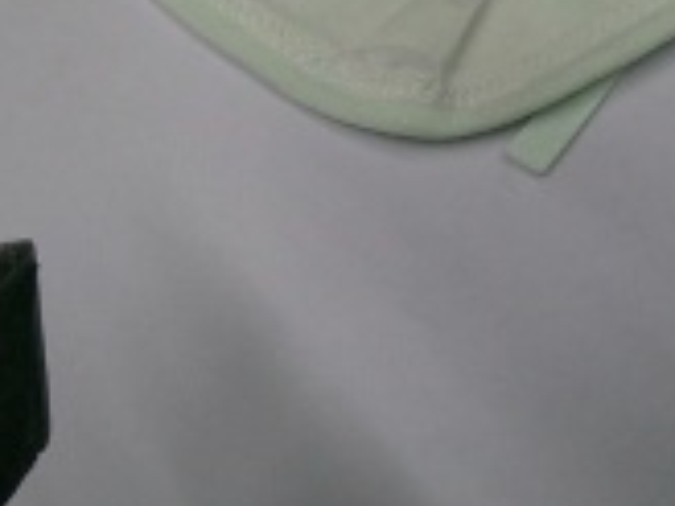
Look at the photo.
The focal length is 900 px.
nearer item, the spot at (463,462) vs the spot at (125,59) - The spot at (463,462)
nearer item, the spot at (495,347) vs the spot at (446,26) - The spot at (495,347)
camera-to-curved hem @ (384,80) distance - 14.7cm
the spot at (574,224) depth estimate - 13.4cm
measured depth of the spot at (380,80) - 14.7cm
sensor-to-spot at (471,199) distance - 13.9cm
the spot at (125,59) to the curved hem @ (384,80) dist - 5.0cm
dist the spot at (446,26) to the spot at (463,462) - 7.3cm
